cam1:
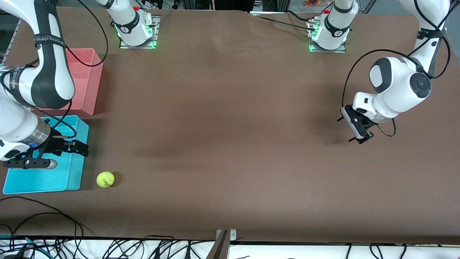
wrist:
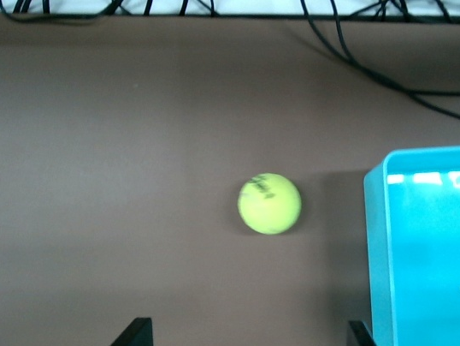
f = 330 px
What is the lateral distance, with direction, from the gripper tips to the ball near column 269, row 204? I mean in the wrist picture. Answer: right by 8 mm
